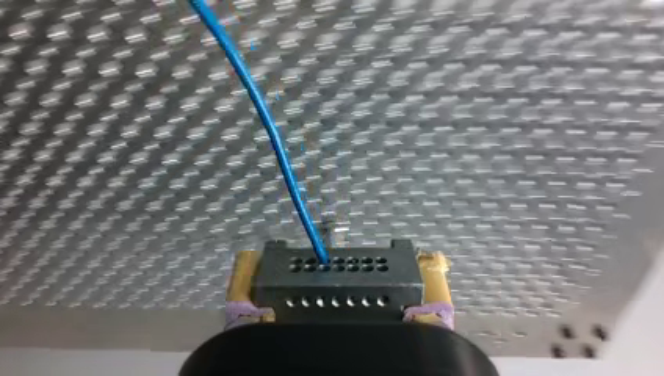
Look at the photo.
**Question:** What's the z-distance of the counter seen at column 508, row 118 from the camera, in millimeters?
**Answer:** ~267 mm

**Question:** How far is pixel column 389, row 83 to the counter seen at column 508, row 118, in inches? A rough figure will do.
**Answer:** ~3 in

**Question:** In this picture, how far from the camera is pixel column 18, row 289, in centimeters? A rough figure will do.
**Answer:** ~36 cm

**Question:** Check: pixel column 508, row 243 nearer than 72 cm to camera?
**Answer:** yes

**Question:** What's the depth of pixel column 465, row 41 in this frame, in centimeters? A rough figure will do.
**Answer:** ~24 cm

